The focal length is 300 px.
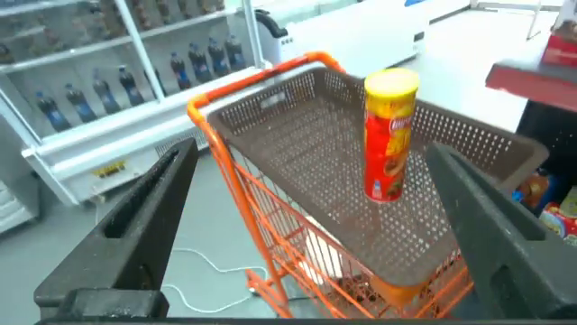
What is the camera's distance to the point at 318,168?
0.584m

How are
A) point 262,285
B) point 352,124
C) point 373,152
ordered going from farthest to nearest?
point 262,285 > point 352,124 > point 373,152

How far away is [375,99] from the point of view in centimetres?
38.4

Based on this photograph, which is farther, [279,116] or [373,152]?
[279,116]

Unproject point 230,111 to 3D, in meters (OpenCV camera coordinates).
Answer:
(-0.130, -0.122, 0.667)

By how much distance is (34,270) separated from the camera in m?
1.398

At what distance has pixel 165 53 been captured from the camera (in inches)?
60.05

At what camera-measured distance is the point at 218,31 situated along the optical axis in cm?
159.1

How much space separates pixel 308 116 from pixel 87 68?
1.268 m

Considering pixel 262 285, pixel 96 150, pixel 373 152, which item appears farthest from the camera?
pixel 96 150

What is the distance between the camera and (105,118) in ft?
4.949

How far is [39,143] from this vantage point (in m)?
1.422

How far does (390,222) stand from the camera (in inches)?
18.40

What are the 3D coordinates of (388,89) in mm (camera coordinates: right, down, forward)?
(128, -97, 377)

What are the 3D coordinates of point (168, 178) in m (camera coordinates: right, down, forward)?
(-0.042, 0.004, 0.105)

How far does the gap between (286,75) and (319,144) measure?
21.4 centimetres

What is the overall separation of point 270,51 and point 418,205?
1500mm

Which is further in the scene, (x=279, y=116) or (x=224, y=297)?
(x=224, y=297)

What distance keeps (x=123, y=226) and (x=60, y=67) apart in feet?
5.527

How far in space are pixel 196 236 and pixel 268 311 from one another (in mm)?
530

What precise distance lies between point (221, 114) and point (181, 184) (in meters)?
0.562

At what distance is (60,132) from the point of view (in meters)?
1.469

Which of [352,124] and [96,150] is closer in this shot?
[352,124]
